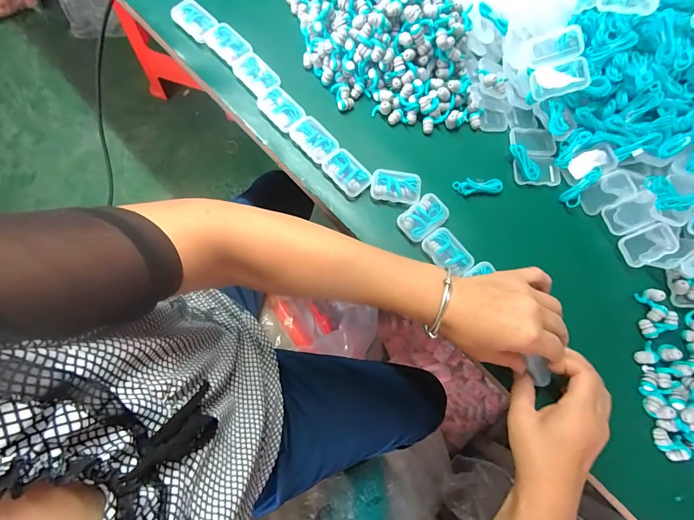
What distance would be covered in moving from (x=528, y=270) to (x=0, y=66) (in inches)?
75.72

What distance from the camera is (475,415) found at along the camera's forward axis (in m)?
0.94

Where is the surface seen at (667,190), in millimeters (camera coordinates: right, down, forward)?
(343, -75, 356)

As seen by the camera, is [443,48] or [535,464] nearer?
[535,464]

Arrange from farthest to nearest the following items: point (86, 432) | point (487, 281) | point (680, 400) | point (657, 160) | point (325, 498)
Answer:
point (325, 498) → point (657, 160) → point (680, 400) → point (487, 281) → point (86, 432)

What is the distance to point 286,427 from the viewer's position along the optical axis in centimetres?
44.8

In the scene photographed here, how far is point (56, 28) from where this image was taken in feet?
4.28

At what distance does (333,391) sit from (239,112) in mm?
405

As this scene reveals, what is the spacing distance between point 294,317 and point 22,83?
1.44m

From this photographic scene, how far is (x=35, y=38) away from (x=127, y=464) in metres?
1.84

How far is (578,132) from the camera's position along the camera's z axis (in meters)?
0.40

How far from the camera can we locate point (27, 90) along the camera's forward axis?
119.9 cm

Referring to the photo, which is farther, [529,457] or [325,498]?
[325,498]

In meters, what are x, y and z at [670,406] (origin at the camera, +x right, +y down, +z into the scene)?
(0.328, 0.148, 0.337)

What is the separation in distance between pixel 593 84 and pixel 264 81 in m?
0.38

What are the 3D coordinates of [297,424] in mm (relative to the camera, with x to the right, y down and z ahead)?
(-68, 225, 455)

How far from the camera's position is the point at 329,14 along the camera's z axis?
1.294 feet

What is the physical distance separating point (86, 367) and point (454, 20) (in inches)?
18.76

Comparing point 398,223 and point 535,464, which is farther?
point 398,223

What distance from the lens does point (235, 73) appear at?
0.41 m

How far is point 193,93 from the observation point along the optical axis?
1230 mm

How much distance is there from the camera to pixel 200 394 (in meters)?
0.29

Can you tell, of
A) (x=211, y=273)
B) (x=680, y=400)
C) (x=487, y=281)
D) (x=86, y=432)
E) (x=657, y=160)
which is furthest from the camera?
(x=657, y=160)
